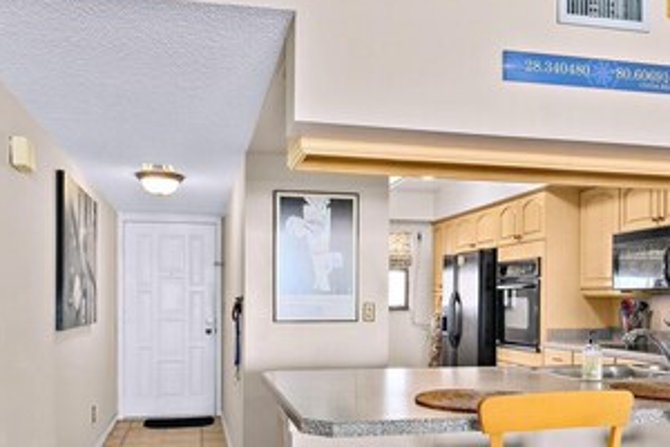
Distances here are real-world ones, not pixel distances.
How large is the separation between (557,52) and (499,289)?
319 cm

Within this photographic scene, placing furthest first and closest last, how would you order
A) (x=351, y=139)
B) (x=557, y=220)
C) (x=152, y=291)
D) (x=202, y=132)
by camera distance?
(x=152, y=291) → (x=557, y=220) → (x=202, y=132) → (x=351, y=139)

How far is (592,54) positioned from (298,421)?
1635 millimetres

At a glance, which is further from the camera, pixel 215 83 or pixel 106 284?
pixel 106 284

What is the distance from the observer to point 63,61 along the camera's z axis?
8.23ft

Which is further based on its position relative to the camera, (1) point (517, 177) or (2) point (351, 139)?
(1) point (517, 177)

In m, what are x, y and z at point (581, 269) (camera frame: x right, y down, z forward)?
(1.83, 0.36, 4.71)

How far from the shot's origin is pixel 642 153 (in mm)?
2520

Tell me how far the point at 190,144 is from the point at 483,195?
9.79 ft

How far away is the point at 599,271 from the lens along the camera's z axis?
14.7 feet

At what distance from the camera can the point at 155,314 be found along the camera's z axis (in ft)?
20.7

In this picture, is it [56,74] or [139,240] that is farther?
[139,240]

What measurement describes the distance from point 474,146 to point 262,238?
1719 mm

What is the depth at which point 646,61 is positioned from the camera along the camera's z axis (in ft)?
7.83

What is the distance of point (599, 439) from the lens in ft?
7.07

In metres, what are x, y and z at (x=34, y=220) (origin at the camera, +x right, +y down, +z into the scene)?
(-1.44, 0.00, 3.15)

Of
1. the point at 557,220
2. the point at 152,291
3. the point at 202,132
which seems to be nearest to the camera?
the point at 202,132

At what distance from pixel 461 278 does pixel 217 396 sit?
8.83 ft

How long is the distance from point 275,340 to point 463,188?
3.08 m

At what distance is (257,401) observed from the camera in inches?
146

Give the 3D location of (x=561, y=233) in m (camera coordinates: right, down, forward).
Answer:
(1.67, 0.10, 4.72)

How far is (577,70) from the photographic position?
232 cm

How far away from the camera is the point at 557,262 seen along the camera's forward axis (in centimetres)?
467
